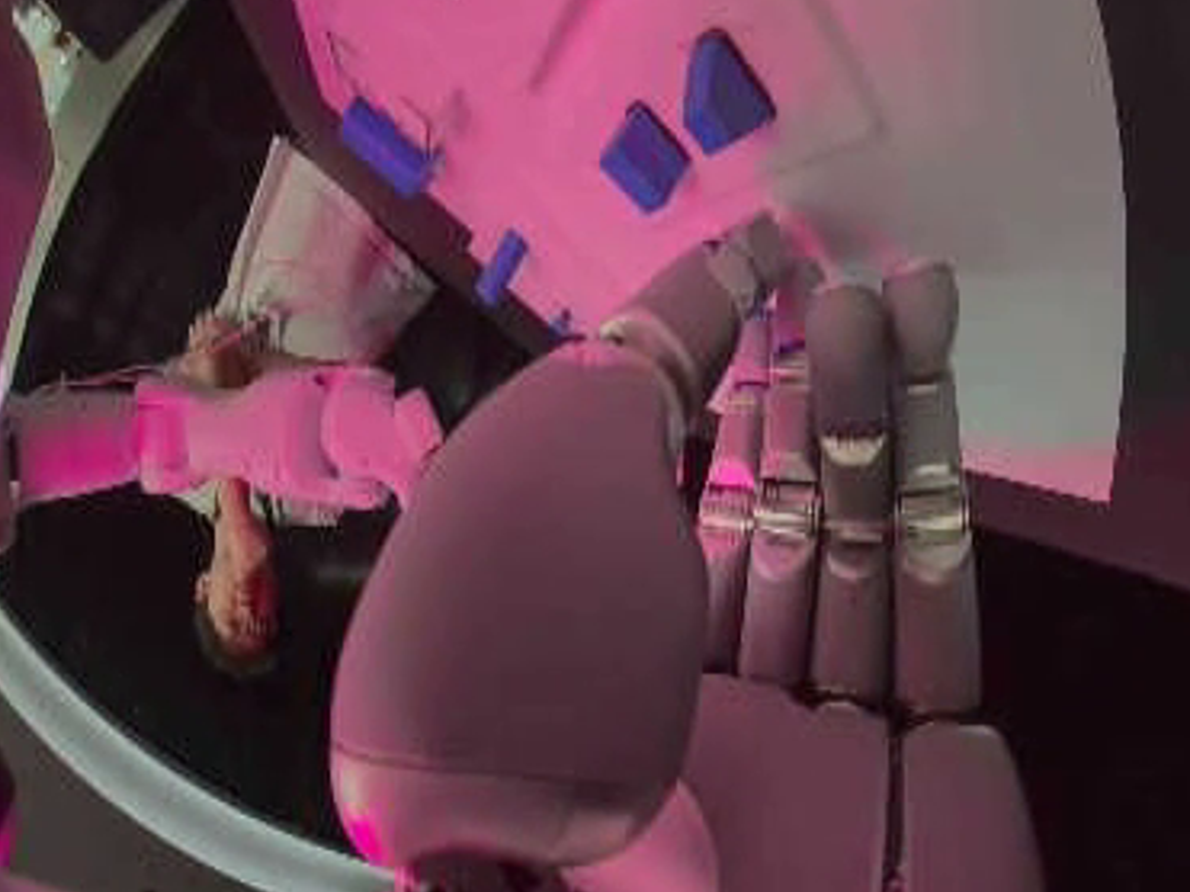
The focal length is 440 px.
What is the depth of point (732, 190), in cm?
12.6
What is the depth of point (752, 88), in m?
0.09
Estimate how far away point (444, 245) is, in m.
0.43
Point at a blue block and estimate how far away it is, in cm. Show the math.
Location: (723, 97)
Endpoints: (689, 54), (743, 134)
Size in pixels = √((743 - 689)² + (134 - 54)²) = 97 px
True size ≈ 2.0 cm
Depth = focal length × true size / size in pixels = 440 × 2.0 / 97 = 9.1 cm
